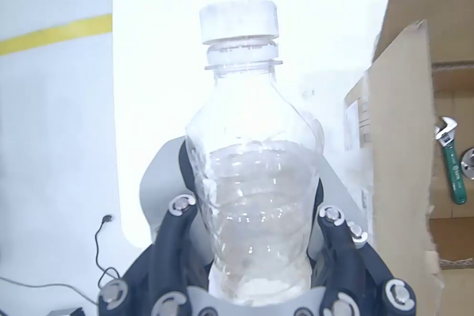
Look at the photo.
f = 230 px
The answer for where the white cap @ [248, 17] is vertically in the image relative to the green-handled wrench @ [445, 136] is up.
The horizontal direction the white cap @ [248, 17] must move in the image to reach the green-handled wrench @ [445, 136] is right.
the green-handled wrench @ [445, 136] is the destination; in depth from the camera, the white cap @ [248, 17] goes farther
